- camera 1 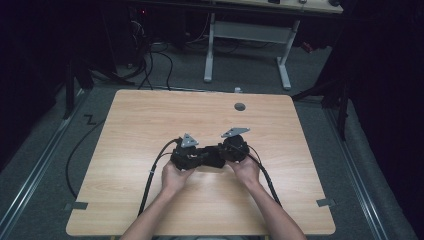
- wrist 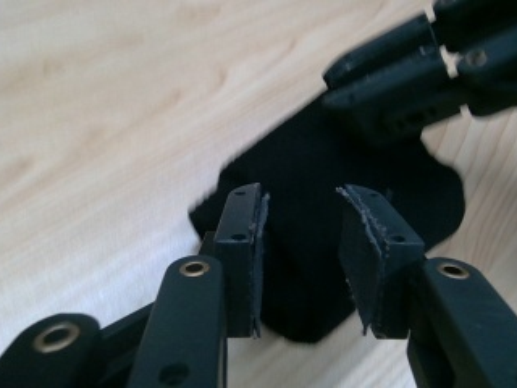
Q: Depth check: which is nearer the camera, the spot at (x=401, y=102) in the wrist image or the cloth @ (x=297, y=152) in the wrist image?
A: spot at (x=401, y=102) in the wrist image
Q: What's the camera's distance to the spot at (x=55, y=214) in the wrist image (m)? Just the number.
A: 0.151
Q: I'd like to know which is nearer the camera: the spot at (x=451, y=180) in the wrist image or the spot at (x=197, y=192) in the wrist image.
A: spot at (x=451, y=180) in the wrist image
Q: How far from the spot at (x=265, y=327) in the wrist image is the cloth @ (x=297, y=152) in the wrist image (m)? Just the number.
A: 0.069
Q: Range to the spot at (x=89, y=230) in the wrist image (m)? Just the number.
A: 0.149
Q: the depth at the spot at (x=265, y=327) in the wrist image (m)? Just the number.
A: 0.134
